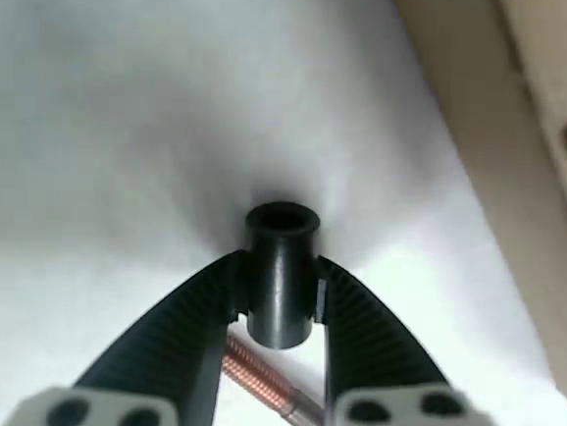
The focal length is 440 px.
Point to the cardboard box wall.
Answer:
(517, 167)

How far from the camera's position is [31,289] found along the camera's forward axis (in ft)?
0.399

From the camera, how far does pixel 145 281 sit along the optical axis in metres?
0.118

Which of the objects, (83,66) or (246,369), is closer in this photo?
(83,66)

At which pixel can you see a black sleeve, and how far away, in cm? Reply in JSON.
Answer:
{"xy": [282, 255], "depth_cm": 10.0}

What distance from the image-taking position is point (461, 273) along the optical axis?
0.111 metres

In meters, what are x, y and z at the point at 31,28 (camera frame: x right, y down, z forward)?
(-0.051, -0.037, 0.090)

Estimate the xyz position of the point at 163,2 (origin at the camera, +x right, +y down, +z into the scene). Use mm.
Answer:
(-23, -41, 86)

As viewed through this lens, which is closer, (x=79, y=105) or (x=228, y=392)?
(x=79, y=105)

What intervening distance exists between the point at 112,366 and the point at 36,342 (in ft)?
0.193

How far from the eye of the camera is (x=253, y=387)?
0.399 feet

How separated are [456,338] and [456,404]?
4.8cm

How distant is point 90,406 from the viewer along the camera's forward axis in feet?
0.248

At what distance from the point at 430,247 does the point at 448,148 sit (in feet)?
0.083

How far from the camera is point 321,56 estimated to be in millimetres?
89

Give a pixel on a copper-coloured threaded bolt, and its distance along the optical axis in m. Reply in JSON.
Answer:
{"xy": [262, 382], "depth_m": 0.122}

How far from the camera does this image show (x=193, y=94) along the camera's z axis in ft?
0.308

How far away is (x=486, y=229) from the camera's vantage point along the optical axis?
0.105 metres

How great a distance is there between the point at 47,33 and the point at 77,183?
1.30 inches
